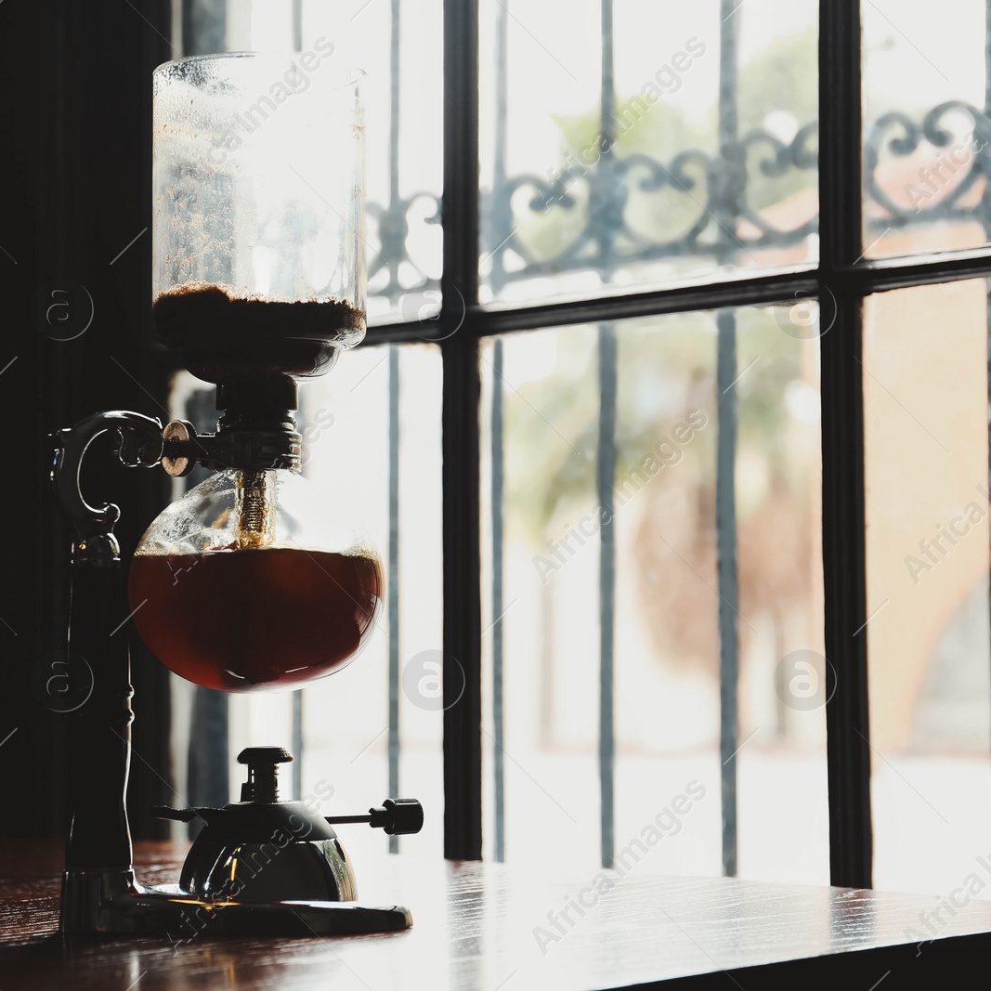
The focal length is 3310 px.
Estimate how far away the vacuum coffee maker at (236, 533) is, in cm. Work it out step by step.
Opposite edges: (219, 55), (241, 933)
True size ≈ 36.4 cm
Size in the image = sqrt((241 - 219)^2 + (933 - 55)^2) = 878 px
Distance = focal length * true size / size in the image = 3310 * 36.4 / 878 = 137.2 cm
